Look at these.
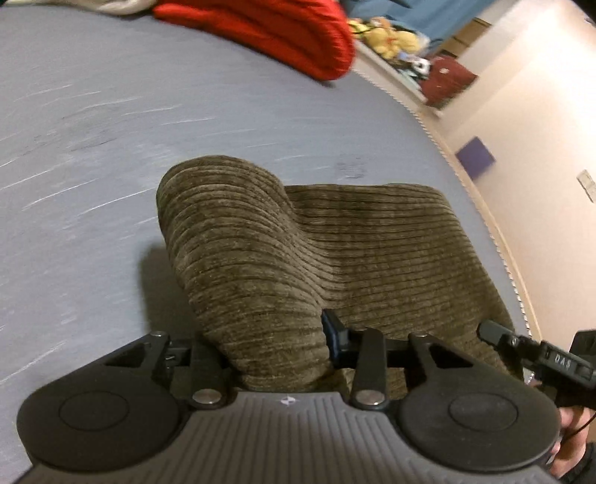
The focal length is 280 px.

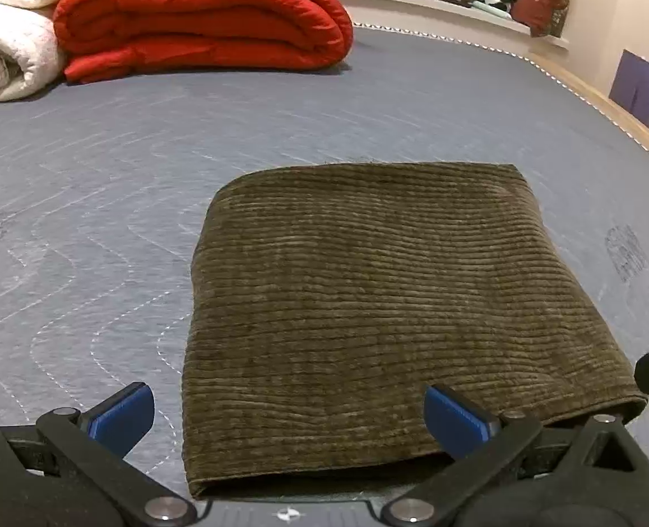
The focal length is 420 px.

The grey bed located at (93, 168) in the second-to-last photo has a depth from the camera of 207 mm.
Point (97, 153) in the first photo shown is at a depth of 216 mm.
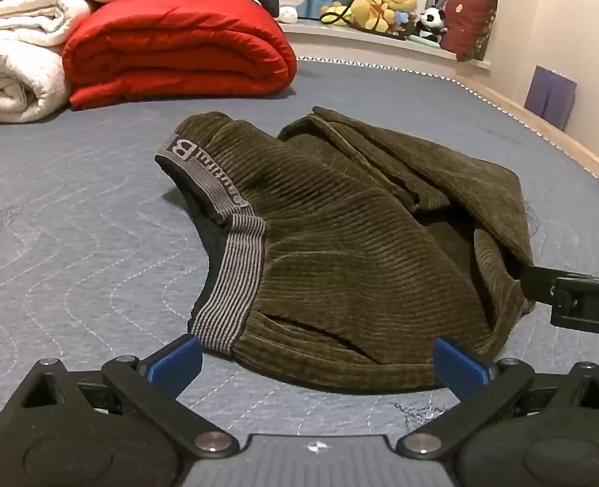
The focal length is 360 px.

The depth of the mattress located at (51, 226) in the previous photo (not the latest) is 346 mm.
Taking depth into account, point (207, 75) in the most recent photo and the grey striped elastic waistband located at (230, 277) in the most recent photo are 639 mm apart.
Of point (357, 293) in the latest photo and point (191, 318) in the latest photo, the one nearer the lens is point (191, 318) in the latest photo.
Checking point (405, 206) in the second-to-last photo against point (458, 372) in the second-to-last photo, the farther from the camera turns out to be point (405, 206) in the second-to-last photo.
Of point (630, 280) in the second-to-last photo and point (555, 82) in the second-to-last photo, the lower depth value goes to point (630, 280) in the second-to-last photo.
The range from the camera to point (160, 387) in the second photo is 246 mm.
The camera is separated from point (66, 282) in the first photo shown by 153 mm.
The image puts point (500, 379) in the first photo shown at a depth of 54 mm.
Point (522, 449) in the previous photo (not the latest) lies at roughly 77 mm from the camera.
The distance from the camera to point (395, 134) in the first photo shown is 867 mm.
